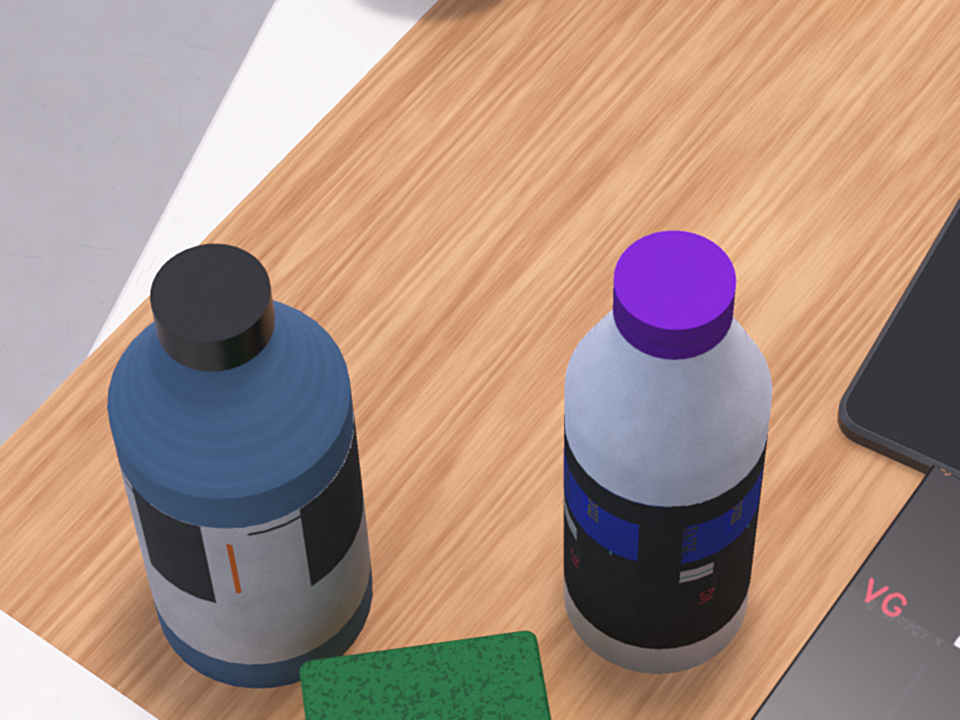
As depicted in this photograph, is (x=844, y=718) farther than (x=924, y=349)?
No

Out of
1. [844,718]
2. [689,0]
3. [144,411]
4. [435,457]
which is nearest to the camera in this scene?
[844,718]

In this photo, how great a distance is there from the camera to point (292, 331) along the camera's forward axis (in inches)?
27.21

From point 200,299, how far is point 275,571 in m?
0.091

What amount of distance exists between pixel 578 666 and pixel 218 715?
0.341 ft

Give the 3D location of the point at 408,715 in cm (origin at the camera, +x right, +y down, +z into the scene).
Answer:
(-1.9, 9.7, 73.5)

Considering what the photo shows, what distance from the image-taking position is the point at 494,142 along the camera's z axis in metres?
0.885

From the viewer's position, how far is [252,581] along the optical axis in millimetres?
723

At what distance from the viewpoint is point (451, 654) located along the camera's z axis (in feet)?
2.445

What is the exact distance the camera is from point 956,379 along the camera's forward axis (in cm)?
81.8

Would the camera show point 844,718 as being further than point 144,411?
No

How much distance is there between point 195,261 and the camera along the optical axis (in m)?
0.673

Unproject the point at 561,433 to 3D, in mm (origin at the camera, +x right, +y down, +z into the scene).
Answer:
(25, 22, 821)

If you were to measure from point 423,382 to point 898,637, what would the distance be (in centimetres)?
28.2

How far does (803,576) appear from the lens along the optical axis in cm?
79.1

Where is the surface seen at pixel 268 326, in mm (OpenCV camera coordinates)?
(-53, -8, 671)

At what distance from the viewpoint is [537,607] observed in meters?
0.787

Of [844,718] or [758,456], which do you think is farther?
[758,456]

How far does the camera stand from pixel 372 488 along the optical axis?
81.1 cm

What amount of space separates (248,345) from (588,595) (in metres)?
0.142

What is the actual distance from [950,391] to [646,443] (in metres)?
0.169

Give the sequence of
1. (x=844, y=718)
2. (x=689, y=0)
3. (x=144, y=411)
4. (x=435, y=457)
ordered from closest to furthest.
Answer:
1. (x=844, y=718)
2. (x=144, y=411)
3. (x=435, y=457)
4. (x=689, y=0)

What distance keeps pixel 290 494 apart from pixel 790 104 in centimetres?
27.5
